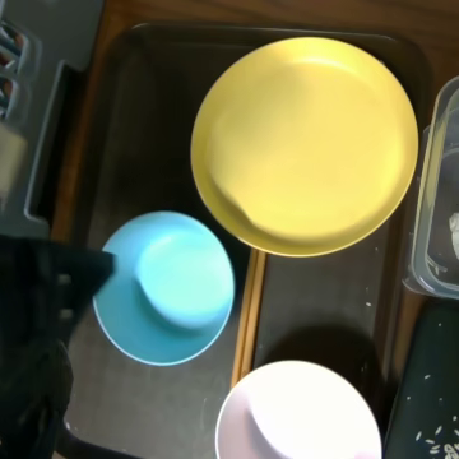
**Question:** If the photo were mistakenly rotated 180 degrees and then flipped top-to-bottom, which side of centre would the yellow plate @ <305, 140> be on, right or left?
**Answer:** left

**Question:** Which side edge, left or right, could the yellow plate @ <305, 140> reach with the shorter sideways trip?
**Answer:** right

